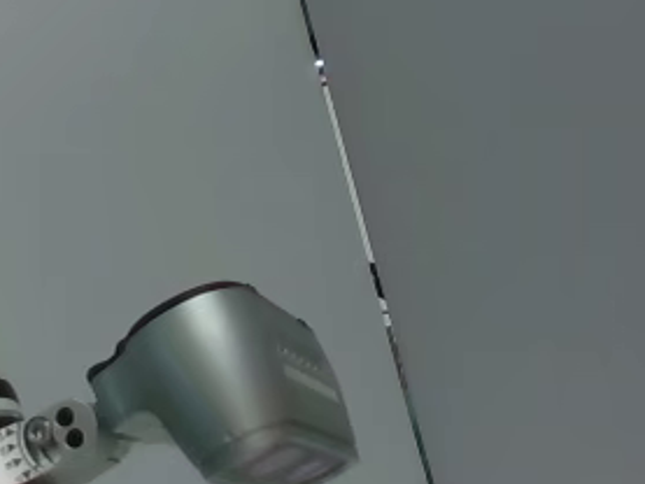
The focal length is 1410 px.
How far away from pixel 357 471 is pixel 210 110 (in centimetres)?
25.7

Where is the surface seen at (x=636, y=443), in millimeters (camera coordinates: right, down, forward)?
(166, 106, 756)

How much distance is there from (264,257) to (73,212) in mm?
131

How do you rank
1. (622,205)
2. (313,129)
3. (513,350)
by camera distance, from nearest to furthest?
(622,205) < (513,350) < (313,129)

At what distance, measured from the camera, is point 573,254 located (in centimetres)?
76.8

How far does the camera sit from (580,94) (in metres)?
0.73

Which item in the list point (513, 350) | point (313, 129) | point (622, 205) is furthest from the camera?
point (313, 129)

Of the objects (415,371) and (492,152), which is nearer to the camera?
(492,152)

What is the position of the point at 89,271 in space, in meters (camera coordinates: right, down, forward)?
(-0.146, 0.018, 0.875)

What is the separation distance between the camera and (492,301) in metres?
0.84

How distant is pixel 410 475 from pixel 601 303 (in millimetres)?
242

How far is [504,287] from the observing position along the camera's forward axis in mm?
831

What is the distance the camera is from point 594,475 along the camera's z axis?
792 millimetres

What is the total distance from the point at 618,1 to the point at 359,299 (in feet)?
1.05

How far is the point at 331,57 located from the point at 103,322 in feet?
0.78

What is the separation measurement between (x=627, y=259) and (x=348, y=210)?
0.875ft

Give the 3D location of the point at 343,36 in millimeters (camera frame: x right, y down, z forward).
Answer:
(14, -136, 931)

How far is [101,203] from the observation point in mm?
885

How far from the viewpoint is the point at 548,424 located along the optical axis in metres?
0.82

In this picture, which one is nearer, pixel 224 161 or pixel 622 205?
pixel 622 205

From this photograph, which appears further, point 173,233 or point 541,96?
point 173,233

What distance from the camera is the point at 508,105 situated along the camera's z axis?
79.1cm

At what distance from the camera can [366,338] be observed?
0.95 metres
